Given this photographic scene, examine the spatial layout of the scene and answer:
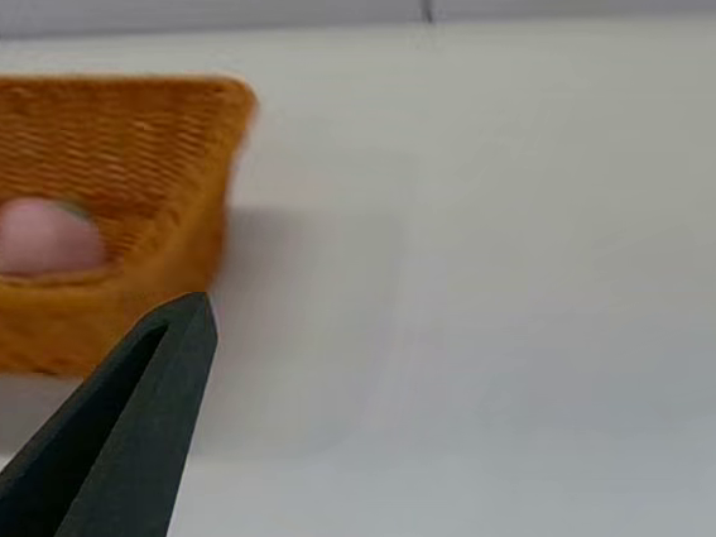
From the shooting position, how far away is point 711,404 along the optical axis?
0.345m

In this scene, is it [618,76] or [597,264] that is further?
[618,76]

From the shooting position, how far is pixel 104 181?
1.549 feet

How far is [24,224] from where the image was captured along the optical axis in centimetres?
40.1

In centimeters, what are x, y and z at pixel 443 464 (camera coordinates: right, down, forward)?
(3.6, 8.1, 33.1)

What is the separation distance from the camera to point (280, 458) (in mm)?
339

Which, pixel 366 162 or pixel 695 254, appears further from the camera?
pixel 366 162

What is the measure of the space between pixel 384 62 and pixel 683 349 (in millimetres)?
333

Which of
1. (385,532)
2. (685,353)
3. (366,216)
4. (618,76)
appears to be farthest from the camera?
(618,76)

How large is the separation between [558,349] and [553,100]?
0.234 meters

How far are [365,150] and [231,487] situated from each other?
256 mm

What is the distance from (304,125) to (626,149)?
0.673 ft

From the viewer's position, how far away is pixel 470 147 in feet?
1.695

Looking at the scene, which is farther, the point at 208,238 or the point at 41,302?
the point at 208,238

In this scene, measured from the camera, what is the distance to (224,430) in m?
0.352

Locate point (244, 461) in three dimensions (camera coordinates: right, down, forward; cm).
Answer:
(-4.7, 8.1, 33.7)

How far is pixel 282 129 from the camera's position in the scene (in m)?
0.546

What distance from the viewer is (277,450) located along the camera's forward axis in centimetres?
34.2

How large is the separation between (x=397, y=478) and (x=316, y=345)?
8.6 cm

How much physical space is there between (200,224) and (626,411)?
20.9cm

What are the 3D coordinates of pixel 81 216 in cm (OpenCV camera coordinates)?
(-13.9, -2.6, 41.7)

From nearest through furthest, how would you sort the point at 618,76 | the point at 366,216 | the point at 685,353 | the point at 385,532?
the point at 385,532
the point at 685,353
the point at 366,216
the point at 618,76

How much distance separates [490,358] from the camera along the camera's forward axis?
0.375 metres
